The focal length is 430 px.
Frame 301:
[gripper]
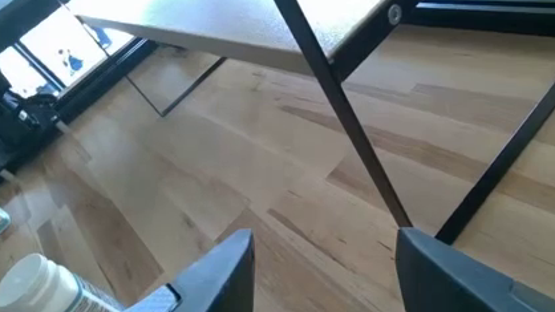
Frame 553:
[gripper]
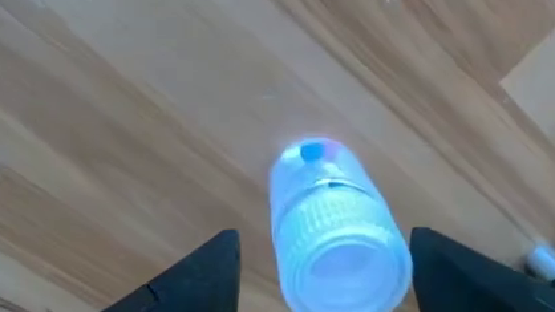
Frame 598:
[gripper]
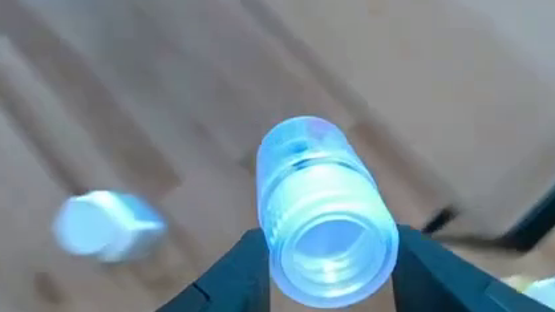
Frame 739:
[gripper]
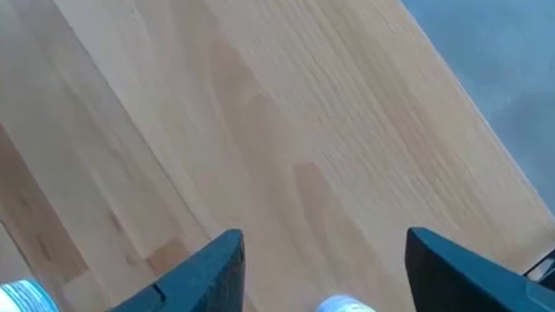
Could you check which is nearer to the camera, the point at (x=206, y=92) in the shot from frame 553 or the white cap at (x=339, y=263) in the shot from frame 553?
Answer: the white cap at (x=339, y=263) in the shot from frame 553
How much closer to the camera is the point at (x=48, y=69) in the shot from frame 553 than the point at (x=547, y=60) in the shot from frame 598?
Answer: 0.086 meters
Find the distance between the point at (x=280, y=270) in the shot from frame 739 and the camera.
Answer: approximately 0.262 meters
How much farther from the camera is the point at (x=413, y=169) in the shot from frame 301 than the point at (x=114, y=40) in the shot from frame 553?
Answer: 0.161 meters
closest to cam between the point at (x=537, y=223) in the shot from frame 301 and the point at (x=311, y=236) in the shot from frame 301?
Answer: the point at (x=537, y=223) in the shot from frame 301
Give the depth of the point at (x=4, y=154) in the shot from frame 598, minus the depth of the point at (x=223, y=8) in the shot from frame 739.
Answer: 0.112 meters
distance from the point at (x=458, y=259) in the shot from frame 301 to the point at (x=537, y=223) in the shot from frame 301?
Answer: approximately 0.184 meters
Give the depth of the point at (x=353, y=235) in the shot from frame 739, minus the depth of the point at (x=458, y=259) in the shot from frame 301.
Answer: 0.185 meters
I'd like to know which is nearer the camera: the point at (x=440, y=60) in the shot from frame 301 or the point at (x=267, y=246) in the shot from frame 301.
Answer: the point at (x=267, y=246) in the shot from frame 301
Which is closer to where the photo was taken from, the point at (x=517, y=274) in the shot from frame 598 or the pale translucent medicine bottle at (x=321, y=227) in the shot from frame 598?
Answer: the pale translucent medicine bottle at (x=321, y=227) in the shot from frame 598
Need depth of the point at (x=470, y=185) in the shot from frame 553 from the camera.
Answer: approximately 0.166 meters
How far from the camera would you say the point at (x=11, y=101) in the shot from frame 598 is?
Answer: approximately 0.408 meters
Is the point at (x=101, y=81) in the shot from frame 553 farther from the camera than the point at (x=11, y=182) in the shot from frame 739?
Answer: no
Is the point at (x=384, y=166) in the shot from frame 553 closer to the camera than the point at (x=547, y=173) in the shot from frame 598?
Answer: yes
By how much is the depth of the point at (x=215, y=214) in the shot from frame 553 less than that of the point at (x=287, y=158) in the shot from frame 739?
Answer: 0.111 meters
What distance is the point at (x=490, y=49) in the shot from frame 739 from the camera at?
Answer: approximately 1.414 meters
